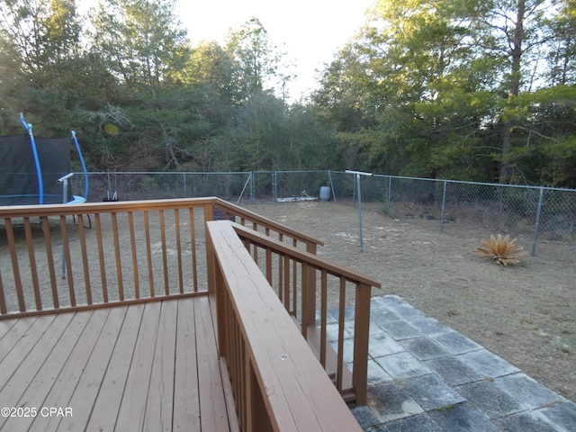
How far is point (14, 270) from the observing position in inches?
89.5

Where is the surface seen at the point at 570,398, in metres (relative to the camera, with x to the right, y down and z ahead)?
(1.85, 1.19, 2.12)

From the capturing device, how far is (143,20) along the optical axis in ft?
40.9

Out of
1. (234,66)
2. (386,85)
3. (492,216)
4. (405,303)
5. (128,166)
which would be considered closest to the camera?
(405,303)

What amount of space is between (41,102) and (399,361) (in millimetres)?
12325

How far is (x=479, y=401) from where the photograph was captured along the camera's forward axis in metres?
1.96

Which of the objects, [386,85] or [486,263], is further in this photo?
[386,85]

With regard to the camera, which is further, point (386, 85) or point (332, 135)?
point (332, 135)

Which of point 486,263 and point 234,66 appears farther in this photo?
point 234,66

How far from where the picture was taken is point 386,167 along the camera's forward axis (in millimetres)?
12234

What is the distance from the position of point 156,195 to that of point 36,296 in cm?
903

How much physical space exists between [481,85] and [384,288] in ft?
23.0

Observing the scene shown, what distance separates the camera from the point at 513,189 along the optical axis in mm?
7449

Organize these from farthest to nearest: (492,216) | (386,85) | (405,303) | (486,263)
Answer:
(386,85) → (492,216) → (486,263) → (405,303)

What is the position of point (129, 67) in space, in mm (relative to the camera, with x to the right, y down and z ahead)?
(-6183, -5763, 12562)

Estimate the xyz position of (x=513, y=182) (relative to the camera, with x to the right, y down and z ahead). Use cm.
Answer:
(571, -86, 818)

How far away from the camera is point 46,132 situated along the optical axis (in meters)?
10.3

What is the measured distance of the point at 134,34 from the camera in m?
12.3

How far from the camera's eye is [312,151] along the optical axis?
13.5 meters

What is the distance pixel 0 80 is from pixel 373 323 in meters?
12.3

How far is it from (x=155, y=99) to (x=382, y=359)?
12.9m

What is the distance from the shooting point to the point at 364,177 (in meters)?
11.3

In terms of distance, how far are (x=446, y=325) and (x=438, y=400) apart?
1.29 meters
